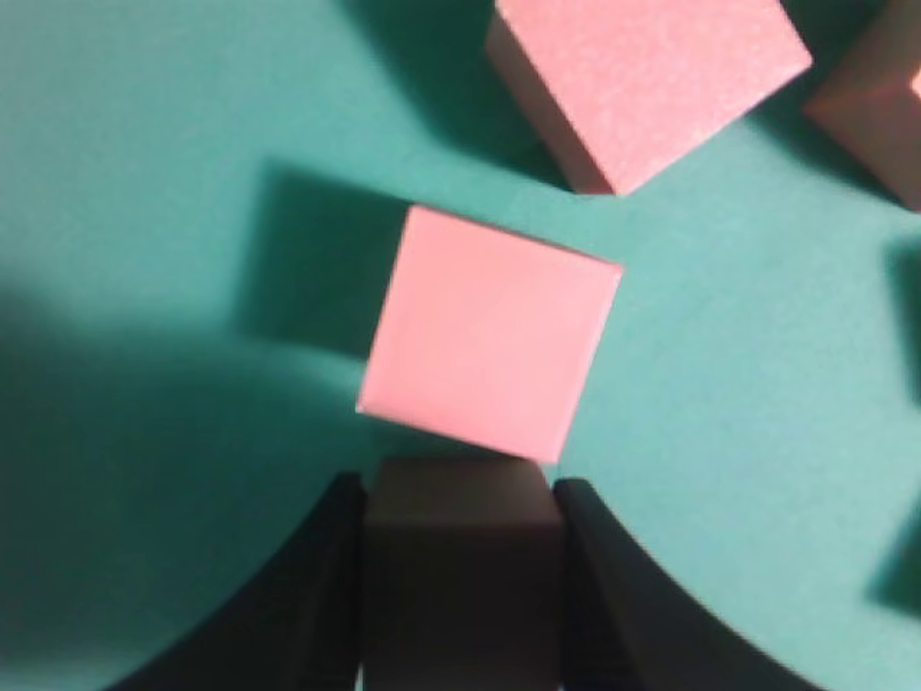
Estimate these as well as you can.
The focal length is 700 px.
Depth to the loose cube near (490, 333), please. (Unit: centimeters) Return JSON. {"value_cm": 10}
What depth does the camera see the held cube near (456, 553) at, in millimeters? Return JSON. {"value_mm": 96}
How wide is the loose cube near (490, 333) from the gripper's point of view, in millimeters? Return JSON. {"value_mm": 30}
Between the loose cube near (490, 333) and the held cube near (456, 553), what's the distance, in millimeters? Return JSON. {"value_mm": 30}
